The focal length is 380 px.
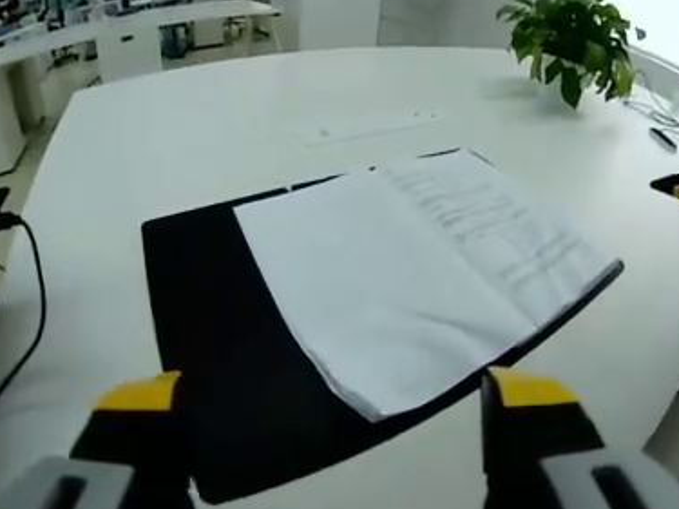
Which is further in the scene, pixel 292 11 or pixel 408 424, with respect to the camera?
pixel 292 11

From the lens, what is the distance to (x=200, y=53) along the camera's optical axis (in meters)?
4.07

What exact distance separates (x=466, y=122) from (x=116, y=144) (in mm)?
643

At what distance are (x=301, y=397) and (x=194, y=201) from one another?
0.28 metres

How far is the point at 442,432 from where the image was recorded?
251 millimetres

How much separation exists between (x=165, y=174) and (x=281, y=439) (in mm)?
394

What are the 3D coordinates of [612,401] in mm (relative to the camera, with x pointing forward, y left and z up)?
(254, -237, -138)

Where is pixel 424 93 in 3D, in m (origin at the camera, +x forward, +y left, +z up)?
(0.787, -0.193, 0.357)

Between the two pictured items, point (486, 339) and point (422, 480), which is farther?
point (486, 339)

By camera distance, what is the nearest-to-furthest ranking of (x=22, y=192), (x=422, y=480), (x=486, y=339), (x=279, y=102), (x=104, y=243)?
(x=422, y=480), (x=486, y=339), (x=104, y=243), (x=279, y=102), (x=22, y=192)

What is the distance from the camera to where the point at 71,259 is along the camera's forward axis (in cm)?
35.0

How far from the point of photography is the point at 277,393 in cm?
26.9

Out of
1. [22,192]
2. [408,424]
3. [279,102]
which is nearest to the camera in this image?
[408,424]

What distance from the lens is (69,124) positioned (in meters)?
0.62

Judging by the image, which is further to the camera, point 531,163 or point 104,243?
point 531,163

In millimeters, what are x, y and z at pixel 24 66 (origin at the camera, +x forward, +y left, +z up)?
(1994, 2552, 1397)

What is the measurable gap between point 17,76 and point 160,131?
9.391 feet

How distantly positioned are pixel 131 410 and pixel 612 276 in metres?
0.47

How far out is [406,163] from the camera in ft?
1.69

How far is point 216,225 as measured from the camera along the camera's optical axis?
1.343ft

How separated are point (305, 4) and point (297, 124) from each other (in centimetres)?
240.3

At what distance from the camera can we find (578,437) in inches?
2.71

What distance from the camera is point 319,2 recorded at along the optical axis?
242.8 cm
